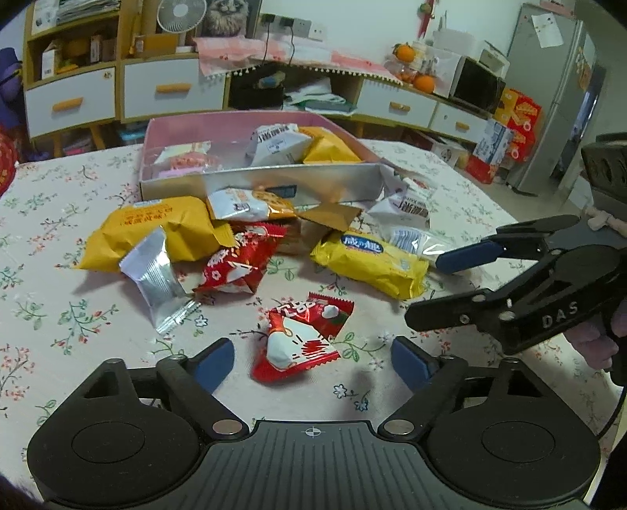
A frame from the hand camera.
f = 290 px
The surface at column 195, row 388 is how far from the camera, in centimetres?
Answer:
7.6
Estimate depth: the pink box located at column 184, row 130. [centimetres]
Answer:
34.3
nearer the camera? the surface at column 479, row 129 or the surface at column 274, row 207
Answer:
surface at column 274, row 207
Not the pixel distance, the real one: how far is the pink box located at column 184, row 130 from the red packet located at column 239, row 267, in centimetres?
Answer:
28.7
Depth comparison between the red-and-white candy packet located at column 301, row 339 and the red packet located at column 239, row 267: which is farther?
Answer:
red packet
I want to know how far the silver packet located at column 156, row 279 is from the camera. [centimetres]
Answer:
16.0
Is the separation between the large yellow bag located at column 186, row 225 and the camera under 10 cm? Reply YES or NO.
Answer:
NO
